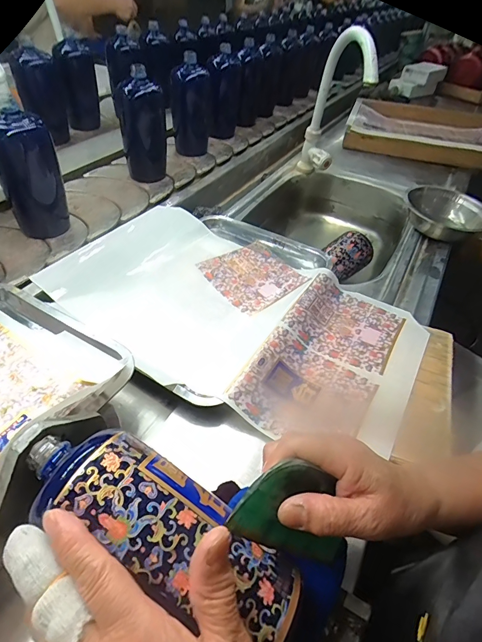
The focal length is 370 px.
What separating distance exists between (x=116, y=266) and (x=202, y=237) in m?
0.161

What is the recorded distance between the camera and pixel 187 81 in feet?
2.616

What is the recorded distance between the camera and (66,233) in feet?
1.989

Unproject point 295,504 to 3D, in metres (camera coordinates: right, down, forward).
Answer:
(0.034, 0.115, 0.231)

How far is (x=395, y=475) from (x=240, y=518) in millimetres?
108

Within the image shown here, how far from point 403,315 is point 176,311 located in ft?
1.078

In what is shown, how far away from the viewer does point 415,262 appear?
0.650m

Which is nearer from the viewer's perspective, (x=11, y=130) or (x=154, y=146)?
(x=11, y=130)

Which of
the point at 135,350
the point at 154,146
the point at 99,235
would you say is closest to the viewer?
the point at 135,350

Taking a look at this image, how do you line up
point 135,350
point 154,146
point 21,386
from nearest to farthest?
point 21,386 → point 135,350 → point 154,146

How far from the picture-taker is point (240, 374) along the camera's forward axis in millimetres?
424

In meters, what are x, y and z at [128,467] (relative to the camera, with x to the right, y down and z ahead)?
(-0.069, 0.090, 0.226)

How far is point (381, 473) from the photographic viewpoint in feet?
0.792

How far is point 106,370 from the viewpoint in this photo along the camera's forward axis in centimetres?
37.7

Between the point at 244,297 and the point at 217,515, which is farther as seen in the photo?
the point at 244,297

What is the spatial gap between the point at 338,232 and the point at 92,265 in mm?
592

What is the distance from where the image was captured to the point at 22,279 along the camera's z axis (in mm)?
497

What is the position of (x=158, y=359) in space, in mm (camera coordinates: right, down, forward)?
(-103, 47, 458)

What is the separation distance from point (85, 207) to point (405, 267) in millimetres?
577

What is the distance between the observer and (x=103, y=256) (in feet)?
1.851

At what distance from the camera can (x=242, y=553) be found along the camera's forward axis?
21.6 centimetres

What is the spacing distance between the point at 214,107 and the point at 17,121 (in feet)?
1.670

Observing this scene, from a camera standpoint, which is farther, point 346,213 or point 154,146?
point 346,213
